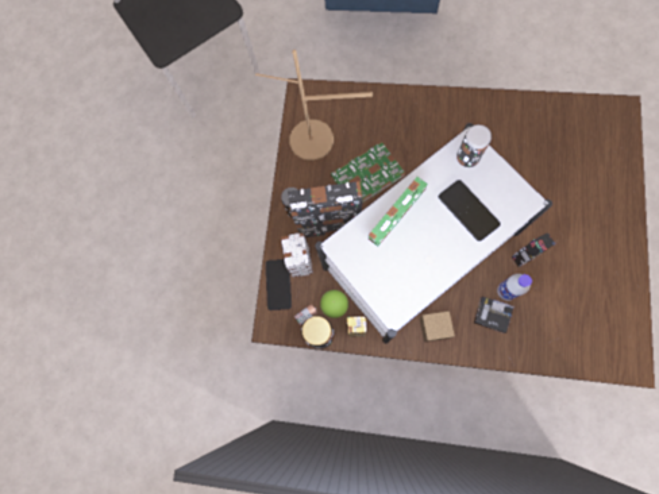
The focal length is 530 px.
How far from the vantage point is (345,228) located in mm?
1341

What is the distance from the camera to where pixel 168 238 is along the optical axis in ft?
7.894

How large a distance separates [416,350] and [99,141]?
1898mm

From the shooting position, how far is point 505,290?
58.59 inches

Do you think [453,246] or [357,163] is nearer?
[453,246]

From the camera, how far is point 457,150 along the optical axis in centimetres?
137.5

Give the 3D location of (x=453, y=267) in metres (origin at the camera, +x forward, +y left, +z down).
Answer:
(1.304, -0.299, 0.050)

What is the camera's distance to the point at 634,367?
4.908ft

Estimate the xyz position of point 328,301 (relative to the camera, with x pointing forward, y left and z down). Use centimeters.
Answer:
(150.6, 0.2, 15.5)

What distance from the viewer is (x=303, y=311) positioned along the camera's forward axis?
1.548 metres

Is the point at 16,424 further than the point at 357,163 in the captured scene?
Yes

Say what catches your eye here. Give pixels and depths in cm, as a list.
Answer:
- jar [473, 146]: 124.5 cm
- box [397, 211]: 129.6 cm

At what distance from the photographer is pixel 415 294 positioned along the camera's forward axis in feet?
4.243

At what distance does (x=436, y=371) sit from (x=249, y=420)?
80.0 centimetres

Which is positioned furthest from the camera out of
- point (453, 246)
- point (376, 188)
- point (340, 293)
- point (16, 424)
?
point (16, 424)

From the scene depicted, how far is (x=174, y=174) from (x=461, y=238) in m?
1.603

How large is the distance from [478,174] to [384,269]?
0.343 metres

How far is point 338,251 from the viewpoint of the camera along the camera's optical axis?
132.8 centimetres
